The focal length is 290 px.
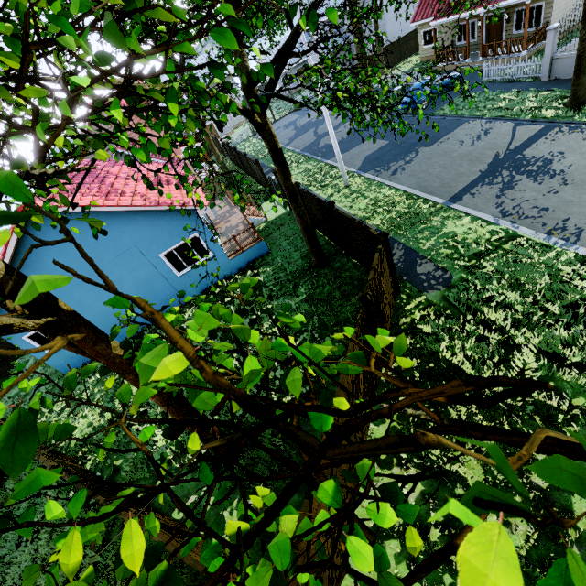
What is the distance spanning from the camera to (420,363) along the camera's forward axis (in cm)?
804

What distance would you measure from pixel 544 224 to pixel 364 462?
40.6 feet

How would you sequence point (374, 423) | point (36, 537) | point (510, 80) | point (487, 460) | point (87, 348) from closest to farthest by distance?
point (487, 460), point (87, 348), point (374, 423), point (36, 537), point (510, 80)

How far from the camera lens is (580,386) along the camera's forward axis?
21.0ft

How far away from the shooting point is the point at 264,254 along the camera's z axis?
50.4ft

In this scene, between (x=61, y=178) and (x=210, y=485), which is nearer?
(x=210, y=485)

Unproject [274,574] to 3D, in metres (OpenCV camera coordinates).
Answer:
(-0.06, 0.88, 0.92)

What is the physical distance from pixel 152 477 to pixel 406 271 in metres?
10.8

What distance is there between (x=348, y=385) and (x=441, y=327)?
159 inches

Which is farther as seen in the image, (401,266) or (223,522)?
(401,266)

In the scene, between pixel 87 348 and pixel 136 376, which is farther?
pixel 136 376

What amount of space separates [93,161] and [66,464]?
30.2ft

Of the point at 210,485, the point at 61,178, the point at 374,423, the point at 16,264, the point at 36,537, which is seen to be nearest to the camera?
the point at 210,485

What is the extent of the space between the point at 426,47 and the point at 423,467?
3647 cm

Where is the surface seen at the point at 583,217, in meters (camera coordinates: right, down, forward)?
(9.41, -2.45, 9.48)

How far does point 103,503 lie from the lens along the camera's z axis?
20.2ft

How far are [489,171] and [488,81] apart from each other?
11781 mm

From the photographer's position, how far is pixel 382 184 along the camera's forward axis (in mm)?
16109

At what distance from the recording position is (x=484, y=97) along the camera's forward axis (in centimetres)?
1817

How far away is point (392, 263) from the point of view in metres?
9.15

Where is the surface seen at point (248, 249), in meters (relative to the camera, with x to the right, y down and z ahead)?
(-2.26, -2.21, 14.89)

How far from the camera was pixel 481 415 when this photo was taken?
671 cm

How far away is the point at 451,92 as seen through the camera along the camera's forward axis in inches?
827
